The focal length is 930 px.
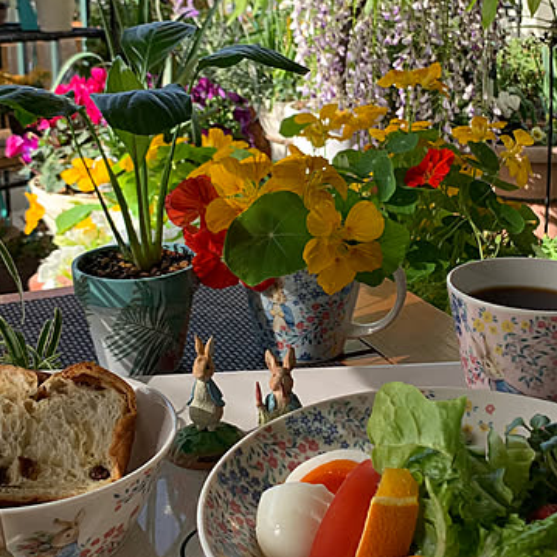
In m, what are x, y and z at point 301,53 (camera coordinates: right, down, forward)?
(0.07, -0.68, 2.86)

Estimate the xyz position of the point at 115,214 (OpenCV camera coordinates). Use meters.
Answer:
(-0.27, -0.10, 1.56)

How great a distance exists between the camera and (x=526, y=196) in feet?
10.5

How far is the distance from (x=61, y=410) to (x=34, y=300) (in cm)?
51

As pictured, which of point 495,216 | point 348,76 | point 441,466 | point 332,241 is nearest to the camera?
point 441,466

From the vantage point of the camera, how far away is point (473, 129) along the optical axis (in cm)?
102

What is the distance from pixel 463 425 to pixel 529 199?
2.68 meters

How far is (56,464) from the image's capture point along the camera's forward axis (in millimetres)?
601

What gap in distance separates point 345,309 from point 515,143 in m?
0.36

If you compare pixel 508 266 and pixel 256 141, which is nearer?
pixel 508 266

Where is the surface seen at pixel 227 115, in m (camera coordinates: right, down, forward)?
(-0.14, -0.46, 2.67)

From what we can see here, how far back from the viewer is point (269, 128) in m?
3.41

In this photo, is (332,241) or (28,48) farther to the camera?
(28,48)

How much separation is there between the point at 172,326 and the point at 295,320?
0.11 m

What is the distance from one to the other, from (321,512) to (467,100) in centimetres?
236

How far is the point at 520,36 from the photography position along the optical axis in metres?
4.02

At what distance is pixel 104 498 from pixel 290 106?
2.71m

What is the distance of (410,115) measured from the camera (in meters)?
1.99

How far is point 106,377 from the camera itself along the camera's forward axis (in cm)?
65

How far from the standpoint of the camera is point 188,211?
82 centimetres

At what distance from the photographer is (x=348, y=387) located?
820 mm

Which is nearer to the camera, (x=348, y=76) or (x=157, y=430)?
(x=157, y=430)

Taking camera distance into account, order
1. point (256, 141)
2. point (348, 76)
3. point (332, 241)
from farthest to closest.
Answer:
point (256, 141) → point (348, 76) → point (332, 241)
